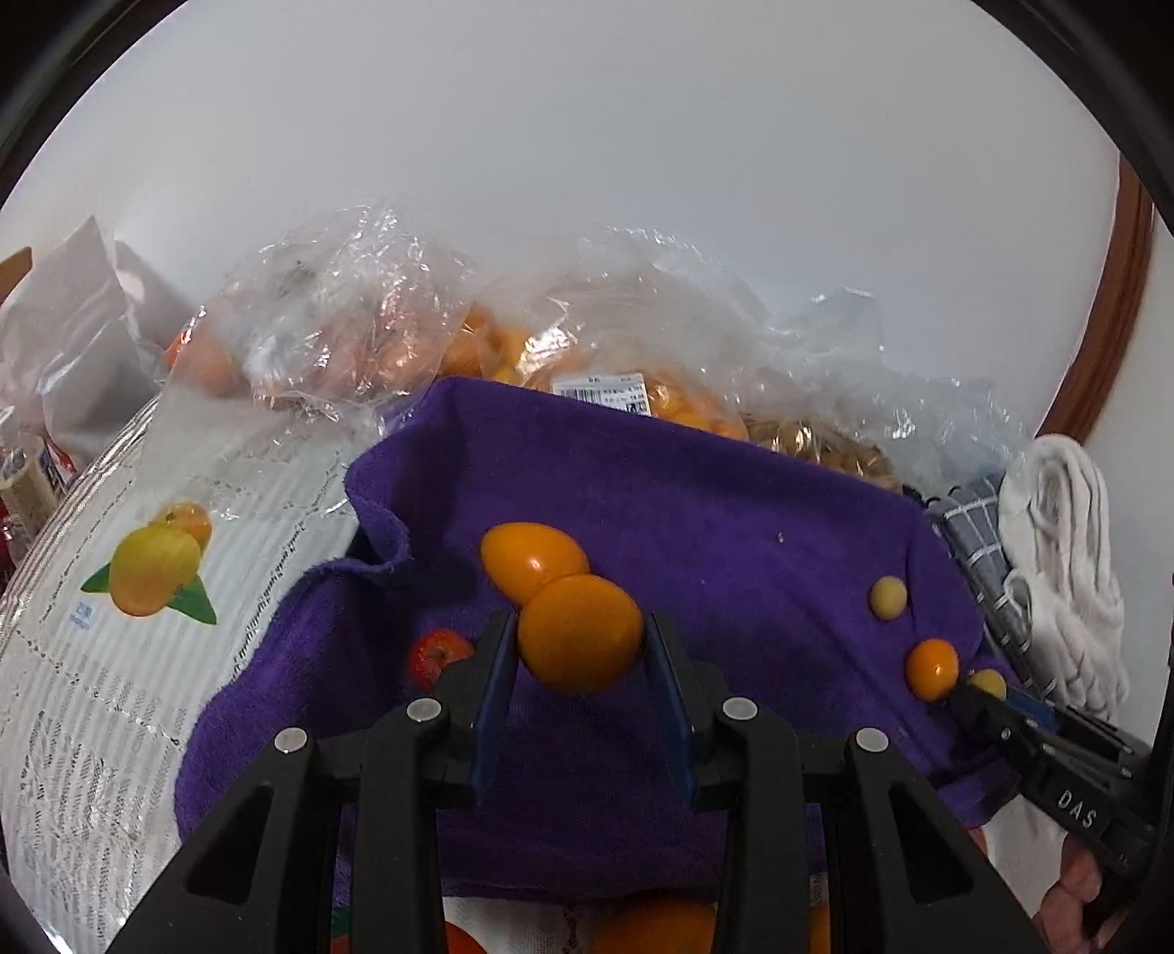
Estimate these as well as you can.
In a per-half count of items, which half's total, left or right, does the purple towel at (764, 551) add to?
right

If the image were rotated a full 360 degrees, which side would the purple towel at (764, 551) be on, right or left?
right

